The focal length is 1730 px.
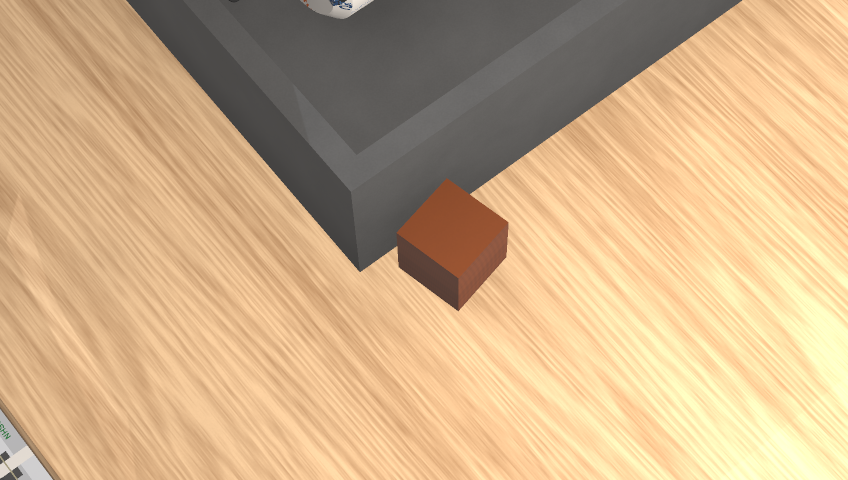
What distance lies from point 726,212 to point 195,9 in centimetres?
24.8

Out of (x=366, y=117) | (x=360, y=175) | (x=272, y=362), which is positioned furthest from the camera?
(x=366, y=117)

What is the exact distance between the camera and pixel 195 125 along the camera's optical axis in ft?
2.586

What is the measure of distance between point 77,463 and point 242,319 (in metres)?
0.092

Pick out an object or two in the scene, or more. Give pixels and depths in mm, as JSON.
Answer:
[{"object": "block", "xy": [452, 244], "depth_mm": 722}]

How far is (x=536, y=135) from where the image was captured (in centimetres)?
77.1

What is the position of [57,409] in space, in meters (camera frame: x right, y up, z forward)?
(-0.154, -0.071, 0.728)

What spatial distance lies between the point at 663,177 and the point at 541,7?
10.4 cm

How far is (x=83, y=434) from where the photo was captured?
72.3cm

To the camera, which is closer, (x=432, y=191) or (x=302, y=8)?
(x=432, y=191)

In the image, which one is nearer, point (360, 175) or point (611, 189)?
point (360, 175)

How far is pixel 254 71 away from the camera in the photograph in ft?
2.338

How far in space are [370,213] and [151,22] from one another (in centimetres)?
16.4

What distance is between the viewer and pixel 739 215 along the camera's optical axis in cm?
76.4

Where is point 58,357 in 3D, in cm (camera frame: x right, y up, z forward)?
(-15.6, -5.0, 73.8)

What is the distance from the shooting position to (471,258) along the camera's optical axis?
0.719 meters

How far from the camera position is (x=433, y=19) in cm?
80.8

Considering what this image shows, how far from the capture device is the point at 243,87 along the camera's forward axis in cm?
73.1
